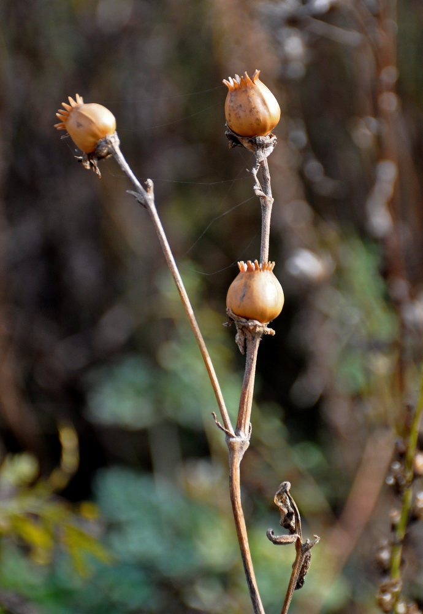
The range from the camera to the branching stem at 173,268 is 150 mm.
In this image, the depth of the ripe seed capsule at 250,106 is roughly 157 mm.
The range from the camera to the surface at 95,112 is 163 mm.
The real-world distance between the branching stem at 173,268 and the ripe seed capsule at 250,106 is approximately 37 mm.
